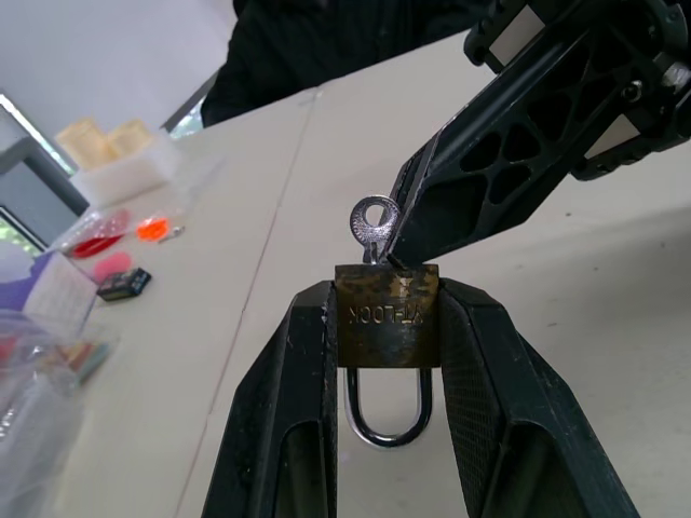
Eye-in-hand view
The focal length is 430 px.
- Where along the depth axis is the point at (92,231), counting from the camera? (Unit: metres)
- about 0.580 m
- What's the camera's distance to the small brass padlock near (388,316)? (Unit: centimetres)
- about 9.5 cm
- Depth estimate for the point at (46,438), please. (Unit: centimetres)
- about 26.1 cm
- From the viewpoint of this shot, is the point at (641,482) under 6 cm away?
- no
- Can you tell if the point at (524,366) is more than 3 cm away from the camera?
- yes
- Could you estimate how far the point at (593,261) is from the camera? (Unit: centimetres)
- about 22.3 cm
